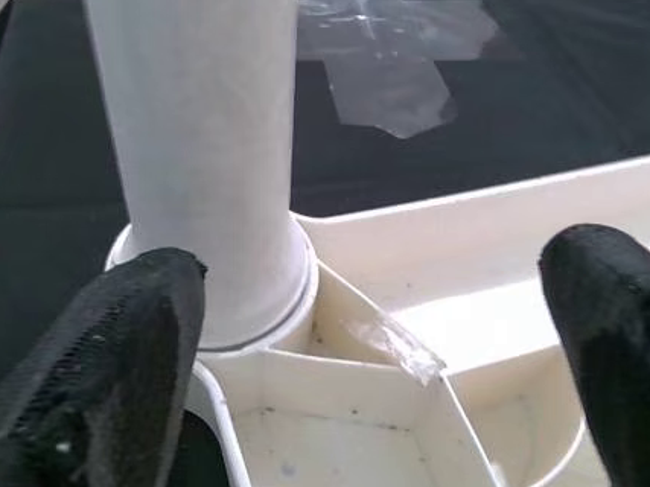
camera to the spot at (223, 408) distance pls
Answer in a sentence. The camera is 154 mm from the spot at (223, 408).
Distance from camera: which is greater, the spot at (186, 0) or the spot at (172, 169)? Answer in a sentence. The more distant is the spot at (172, 169).
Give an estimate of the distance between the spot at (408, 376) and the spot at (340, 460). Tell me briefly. Looks like 33 mm.
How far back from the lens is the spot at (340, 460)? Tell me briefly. 185 mm or so.
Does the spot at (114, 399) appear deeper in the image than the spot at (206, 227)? No.
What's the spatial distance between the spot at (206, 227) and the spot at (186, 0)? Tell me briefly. About 58 mm apart.
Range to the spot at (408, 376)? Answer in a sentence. The spot at (408, 376) sits about 177 mm away.
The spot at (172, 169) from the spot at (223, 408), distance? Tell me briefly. Best guess: 59 mm.
